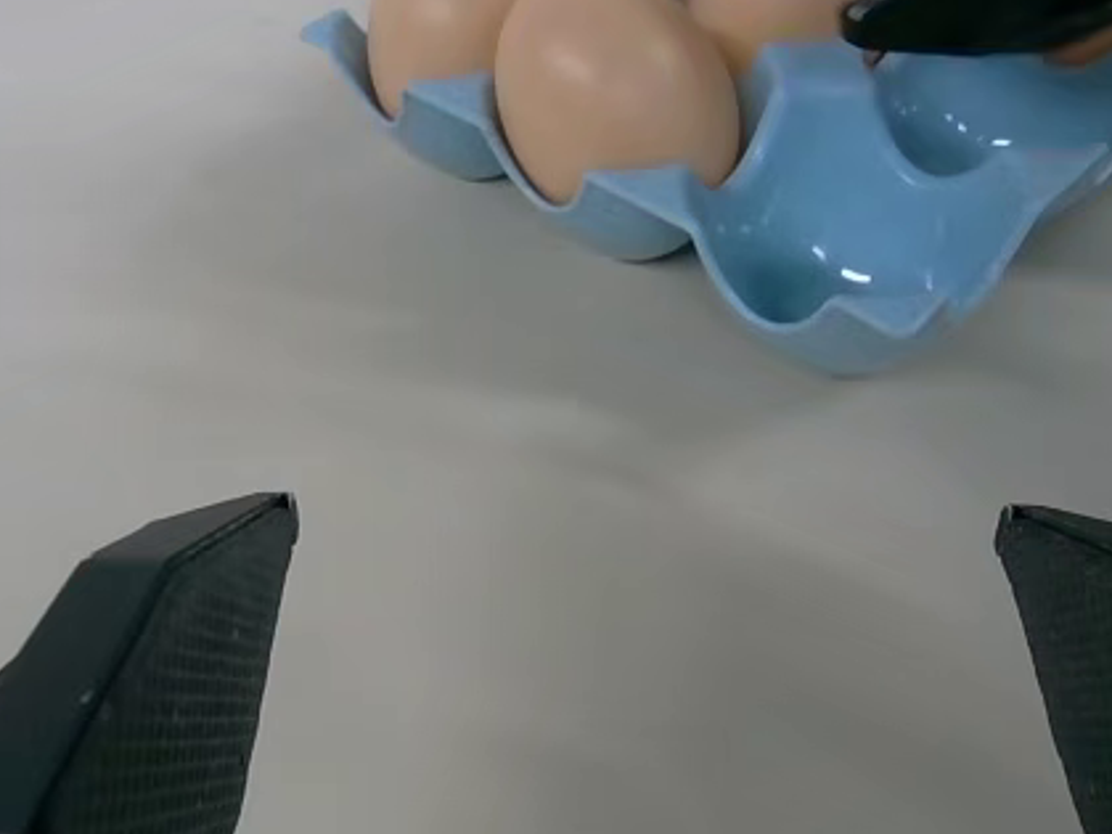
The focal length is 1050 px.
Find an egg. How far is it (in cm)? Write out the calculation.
Location: (610, 75)
Edges: (496, 93), (724, 65)
Size in pixels = √((724 - 496)² + (93 - 65)²) = 230 px
True size ≈ 3.9 cm
Depth = focal length × true size / size in pixels = 1050 × 3.9 / 230 = 17.8 cm
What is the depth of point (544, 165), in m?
0.177
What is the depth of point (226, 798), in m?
0.083
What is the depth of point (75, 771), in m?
0.060
